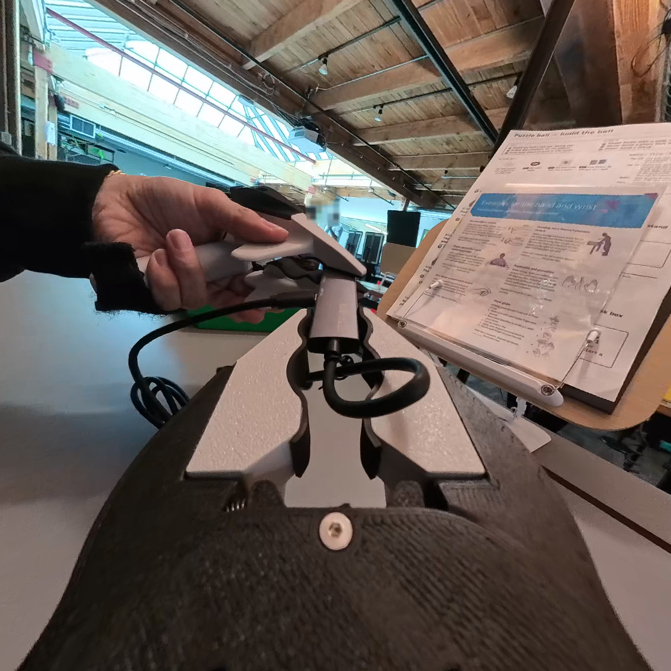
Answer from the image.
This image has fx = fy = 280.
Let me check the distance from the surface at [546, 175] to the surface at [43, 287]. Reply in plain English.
Close to 802 mm.
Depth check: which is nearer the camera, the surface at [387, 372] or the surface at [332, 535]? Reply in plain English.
The surface at [332, 535], it seems.
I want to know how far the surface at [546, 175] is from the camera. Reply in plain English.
Around 440 mm.
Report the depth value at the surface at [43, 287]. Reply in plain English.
I'd estimate 437 mm.
